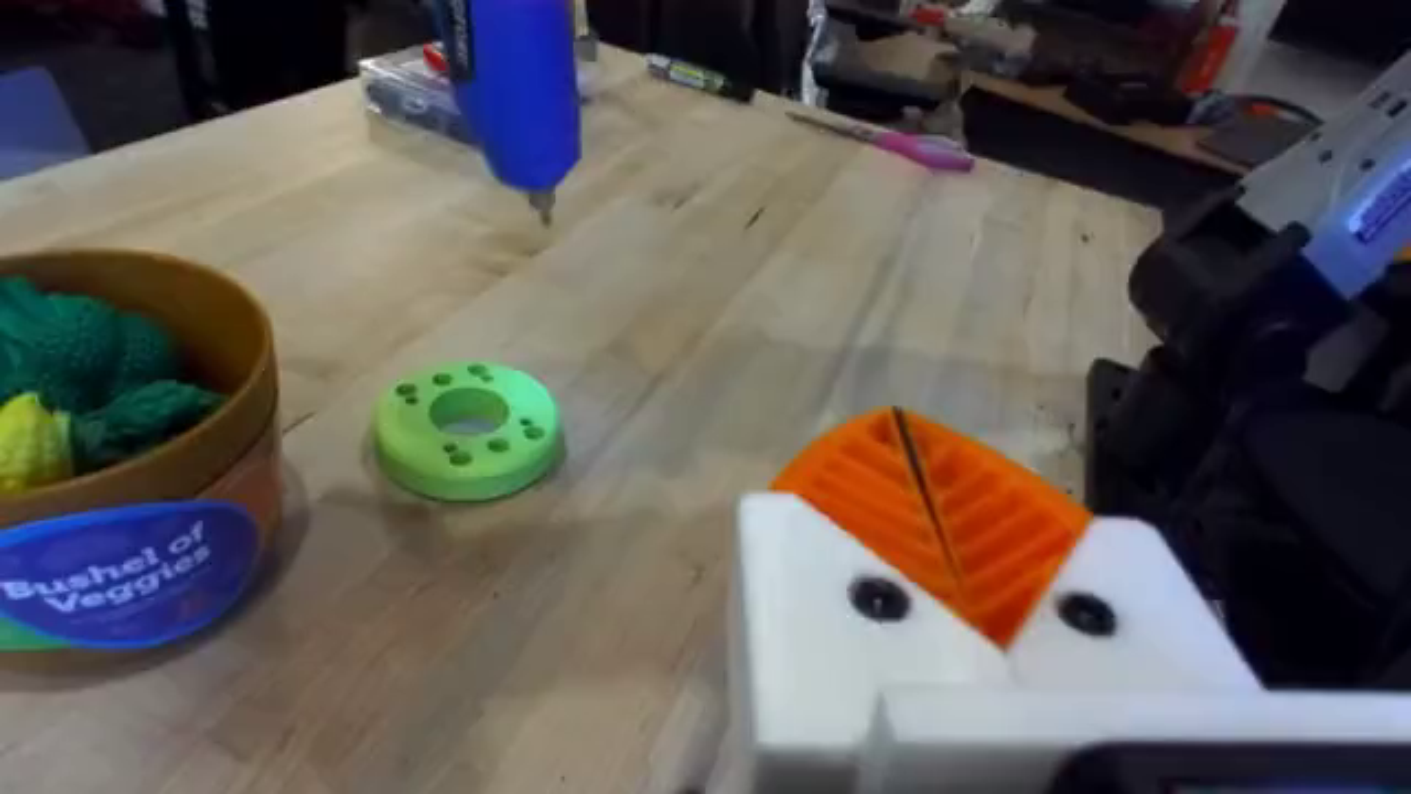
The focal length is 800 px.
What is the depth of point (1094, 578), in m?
0.12
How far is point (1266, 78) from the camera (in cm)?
192.0
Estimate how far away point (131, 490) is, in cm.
23.4
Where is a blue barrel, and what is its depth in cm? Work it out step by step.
Pixel: (508, 89)
Edges: (458, 113), (579, 102)
Size in the image = sqrt((579 - 458)^2 + (113 - 102)^2) = 121 px
True size ≈ 4.3 cm
Distance from the camera = focal length * true size / size in the image = 800 * 4.3 / 121 = 28.4 cm
